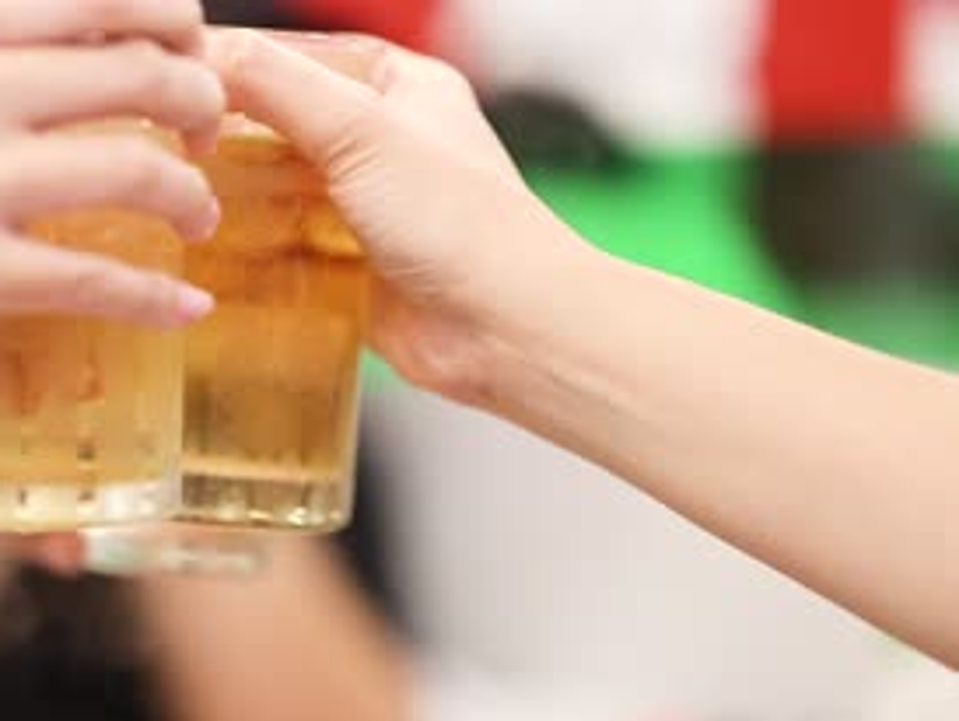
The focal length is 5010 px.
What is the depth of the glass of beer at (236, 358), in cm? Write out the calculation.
Opposite edges: (263, 124), (123, 576)
Actual span ≈ 12.0 cm
Span in the image = √((263 − 123)² + (576 − 124)²) = 473 px
Distance from the camera = focal length × actual span / span in the image = 5010 × 12.0 / 473 = 127.1 cm
